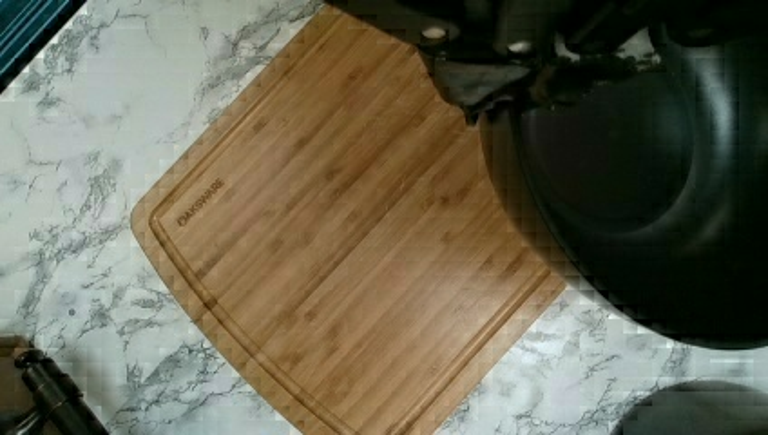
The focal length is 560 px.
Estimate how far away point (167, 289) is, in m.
0.469
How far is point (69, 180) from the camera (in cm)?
49.8
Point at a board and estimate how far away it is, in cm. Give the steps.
Location: (345, 245)
Endpoints: (223, 115), (489, 368)
Size in pixels = √((489 − 223)² + (368 − 115)²) = 367 px
Real size ≈ 29.6 cm
Depth = focal length × real size ÷ size in pixels = 560 × 29.6 ÷ 367 = 45.2 cm
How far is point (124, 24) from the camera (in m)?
0.514
